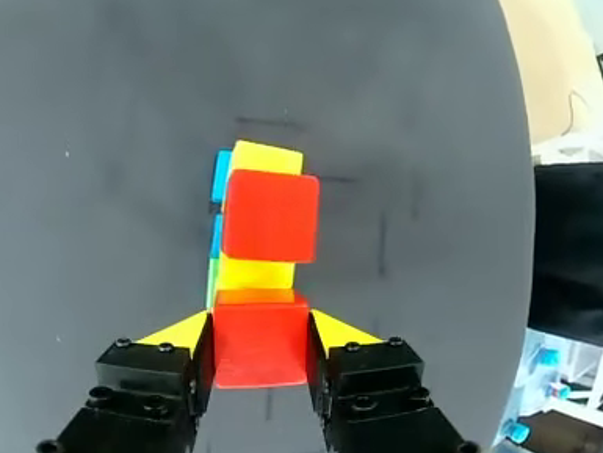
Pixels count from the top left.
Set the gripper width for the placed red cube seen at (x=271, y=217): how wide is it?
Just about 3.2 centimeters.
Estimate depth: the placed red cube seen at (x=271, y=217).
Looks like 10.9 centimeters.
